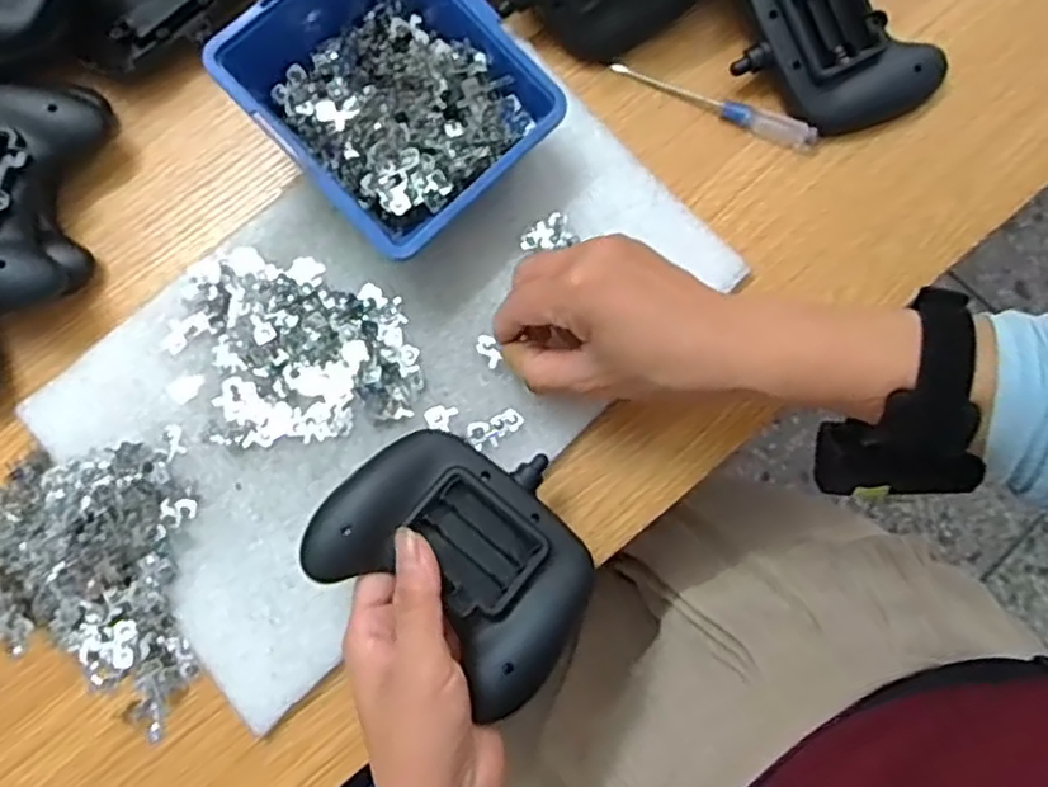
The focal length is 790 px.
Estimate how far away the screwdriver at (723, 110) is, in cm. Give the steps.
Opposite edges: (609, 68), (816, 142)
Actual size parallel to the image plane ≈ 12.4 cm
Size in pixels = √((816 − 609)² + (142 − 68)²) = 220 px
Distance = focal length × actual size / size in pixels = 790 × 12.4 / 220 = 44.5 cm
